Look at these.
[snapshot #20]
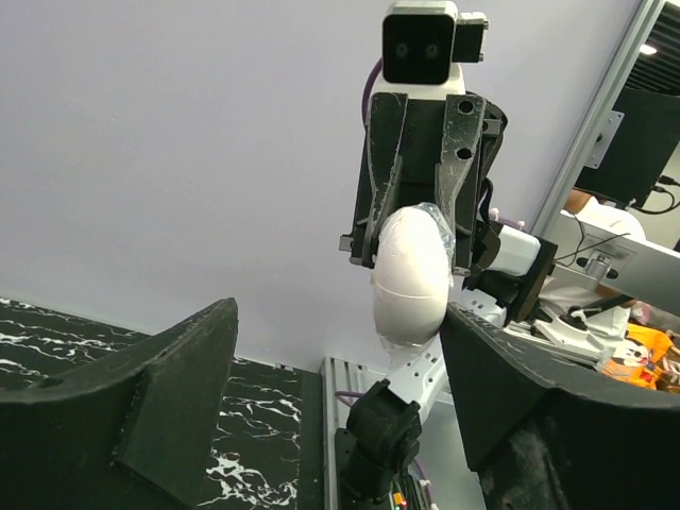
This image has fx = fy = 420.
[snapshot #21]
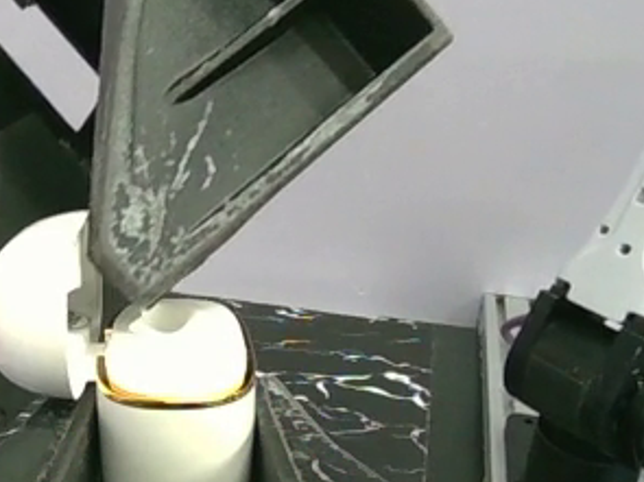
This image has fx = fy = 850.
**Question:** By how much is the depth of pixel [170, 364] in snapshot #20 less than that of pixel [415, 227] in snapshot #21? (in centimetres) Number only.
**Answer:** 74.3

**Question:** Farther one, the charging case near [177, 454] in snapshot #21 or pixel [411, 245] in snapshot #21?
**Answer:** pixel [411, 245] in snapshot #21

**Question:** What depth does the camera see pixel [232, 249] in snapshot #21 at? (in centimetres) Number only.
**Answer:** 86.5

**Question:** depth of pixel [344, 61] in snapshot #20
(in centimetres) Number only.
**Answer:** 67.3

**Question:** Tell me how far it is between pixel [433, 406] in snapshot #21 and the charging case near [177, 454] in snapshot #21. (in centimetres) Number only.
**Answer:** 57.6

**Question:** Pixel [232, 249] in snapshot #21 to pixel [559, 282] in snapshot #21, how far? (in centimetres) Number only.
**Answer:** 42.9

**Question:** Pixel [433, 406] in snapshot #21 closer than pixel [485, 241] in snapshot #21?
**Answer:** yes

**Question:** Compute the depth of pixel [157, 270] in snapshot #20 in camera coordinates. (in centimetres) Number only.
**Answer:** 76.6

